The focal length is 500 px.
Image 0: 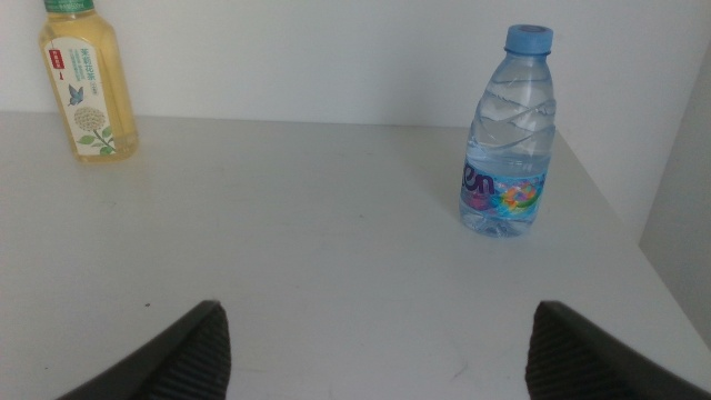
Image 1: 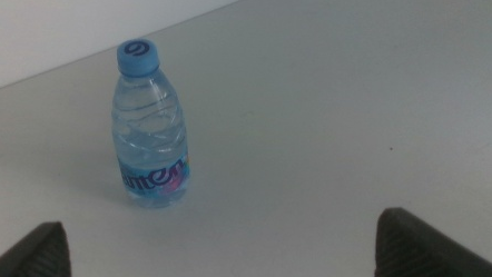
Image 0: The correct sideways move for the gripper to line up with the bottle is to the right.
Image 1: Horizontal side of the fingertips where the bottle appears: left
